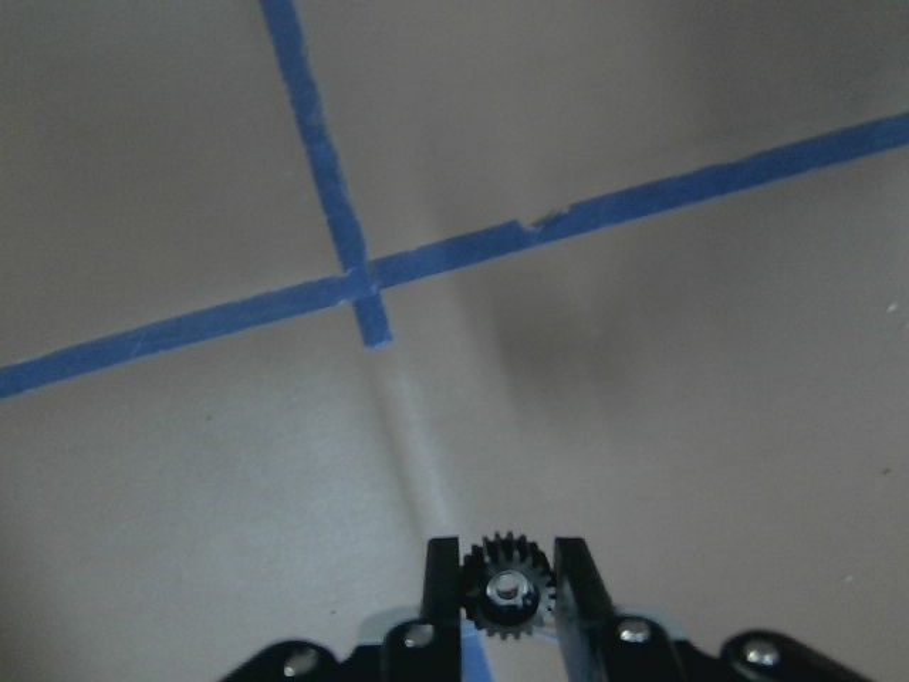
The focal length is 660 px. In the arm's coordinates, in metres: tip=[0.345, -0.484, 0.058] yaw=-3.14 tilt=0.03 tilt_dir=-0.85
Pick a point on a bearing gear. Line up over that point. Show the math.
Bearing gear: at (506, 574)
Where the gripper would land: (506, 578)
Error right in the picture ≈ 0.000 m
Error up in the picture ≈ 0.005 m
Picture right, in the arm's axes = (cos(yaw), sin(yaw)) = (cos(-3.14), sin(-3.14)) = (-1.000, -0.002)
Picture up, in the arm's axes = (-sin(yaw), cos(yaw)) = (0.002, -1.000)
Move = error right * picture right + error up * picture up = 0.000 * (-1.000, -0.002) + 0.005 * (0.002, -1.000) = (0.000, -0.005) m
Goal = tip + move = (0.345, -0.484) + (0.000, -0.005) = (0.345, -0.489) m
Length of the move = sqrt(0.000^2 + (-0.005)^2) = 0.005 m
Lined up already (within 0.02 m)? 0.005 < 0.02, so yes
